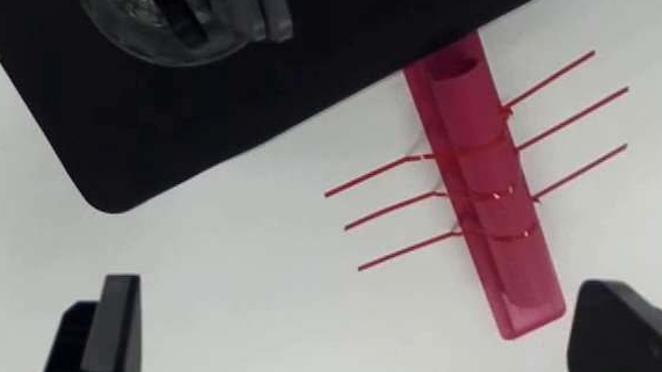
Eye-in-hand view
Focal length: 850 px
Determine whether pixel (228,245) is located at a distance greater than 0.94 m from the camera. Nope.
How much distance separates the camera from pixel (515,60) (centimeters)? 48.5
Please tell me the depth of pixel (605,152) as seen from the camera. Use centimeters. 51.9
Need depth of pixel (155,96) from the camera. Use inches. 17.2
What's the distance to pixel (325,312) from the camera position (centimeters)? 50.9
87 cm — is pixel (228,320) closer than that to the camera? Yep.
